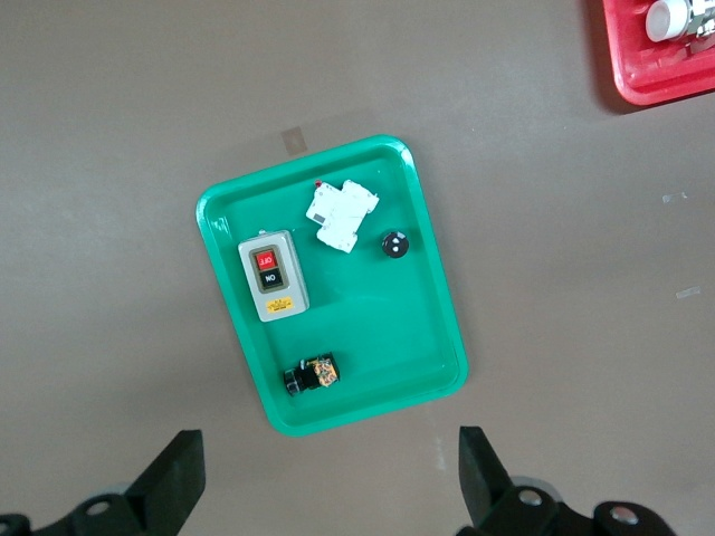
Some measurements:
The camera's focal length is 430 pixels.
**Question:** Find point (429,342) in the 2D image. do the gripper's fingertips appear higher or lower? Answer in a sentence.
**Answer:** The gripper's fingertips are lower in the 2D image.

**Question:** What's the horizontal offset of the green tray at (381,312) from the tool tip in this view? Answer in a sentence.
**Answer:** Taken left-right from the claw, the green tray is located 0.036 m right.

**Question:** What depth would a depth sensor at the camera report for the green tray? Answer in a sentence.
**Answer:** Looking through the camera, the green tray is about 0.555 m away.

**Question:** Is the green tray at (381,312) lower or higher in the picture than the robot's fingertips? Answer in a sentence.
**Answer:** In the picture, the green tray at (381,312) appears higher than the robot's fingertips.

